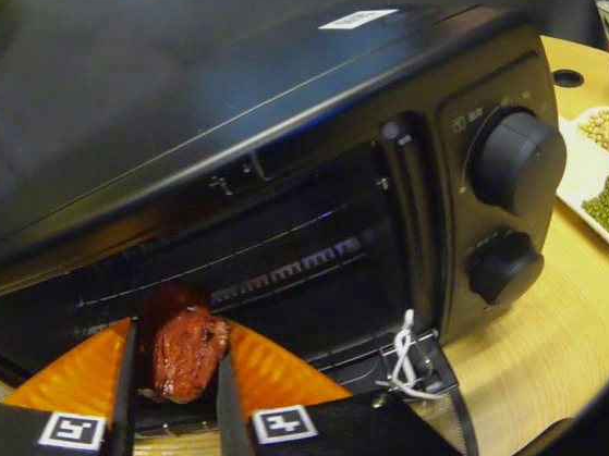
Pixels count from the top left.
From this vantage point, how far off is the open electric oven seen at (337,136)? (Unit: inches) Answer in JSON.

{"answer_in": 3.6}

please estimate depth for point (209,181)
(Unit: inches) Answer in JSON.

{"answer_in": 3.5}

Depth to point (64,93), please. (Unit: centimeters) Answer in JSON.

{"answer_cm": 32.2}

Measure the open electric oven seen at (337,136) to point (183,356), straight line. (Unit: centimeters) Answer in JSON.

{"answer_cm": 9.4}

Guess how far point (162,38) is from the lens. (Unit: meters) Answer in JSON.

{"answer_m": 0.328}

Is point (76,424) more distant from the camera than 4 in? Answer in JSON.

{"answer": false}

